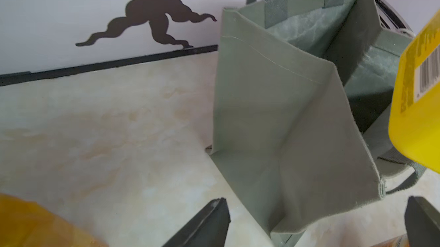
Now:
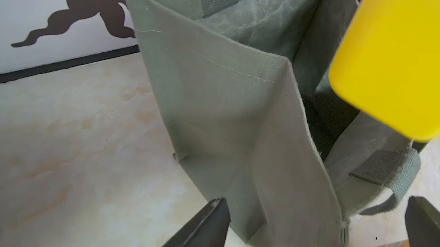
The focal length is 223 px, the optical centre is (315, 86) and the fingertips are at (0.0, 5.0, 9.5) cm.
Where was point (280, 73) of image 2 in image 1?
[326, 75]
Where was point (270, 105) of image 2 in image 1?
[312, 102]
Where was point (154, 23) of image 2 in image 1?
[235, 31]
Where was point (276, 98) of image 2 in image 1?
[320, 95]
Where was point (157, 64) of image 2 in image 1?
[227, 64]
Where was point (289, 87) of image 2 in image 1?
[335, 85]
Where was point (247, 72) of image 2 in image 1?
[300, 73]
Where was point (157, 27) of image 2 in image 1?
[236, 35]
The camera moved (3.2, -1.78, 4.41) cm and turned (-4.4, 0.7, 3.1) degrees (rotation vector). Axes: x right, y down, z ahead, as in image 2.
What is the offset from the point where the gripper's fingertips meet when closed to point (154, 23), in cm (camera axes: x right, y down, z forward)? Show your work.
In image 1: (235, 31)
Lens distortion: small
With the camera's turn undone = (235, 31) rotated by (4.4, -0.7, -3.1) degrees = (227, 17)
Shift in x = 227 - 154 = 73 px
Pixels from centre = 227 - 315 = -88 px
Depth = (focal length * move right - pixels from centre * move ahead) / shift = (223 * 3.2 - (-88) * 4.41) / 73 = (713.6 - (-388.08)) / 73 = 1101.68 / 73 = 15.1 cm
Right of the camera ~ -10.9 cm
Down from the camera ~ -4.0 cm
Offset = (right, down, depth) - fingertips = (-10.9, -4.0, 15.1) - (0.0, 5.0, 9.5) = (-10.9, -9.0, 5.6) cm
Is that point where the fingertips would close? no
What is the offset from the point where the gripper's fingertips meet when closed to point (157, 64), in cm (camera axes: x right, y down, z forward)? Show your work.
In image 1: (227, 64)
Lens distortion: small
With the camera's turn undone = (227, 64) rotated by (4.4, -0.7, -3.1) degrees = (221, 51)
Shift in x = 221 - 157 = 64 px
Pixels from centre = 221 - 315 = -94 px
Depth = (focal length * move right - pixels from centre * move ahead) / shift = (223 * 3.2 - (-94) * 4.41) / 64 = (713.6 - (-414.54)) / 64 = 1128.14 / 64 = 17.6 cm
Right of the camera ~ -12.5 cm
Down from the camera ~ -1.6 cm
Offset = (right, down, depth) - fingertips = (-12.5, -1.6, 17.6) - (0.0, 5.0, 9.5) = (-12.5, -6.6, 8.1) cm
Is that point where the fingertips would close? no
